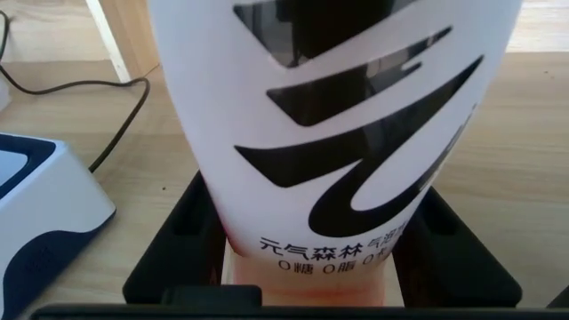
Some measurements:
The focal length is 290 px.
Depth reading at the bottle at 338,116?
5.0 centimeters from the camera.
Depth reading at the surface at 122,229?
20.8 centimeters from the camera.
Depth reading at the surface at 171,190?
23.6 centimeters from the camera.
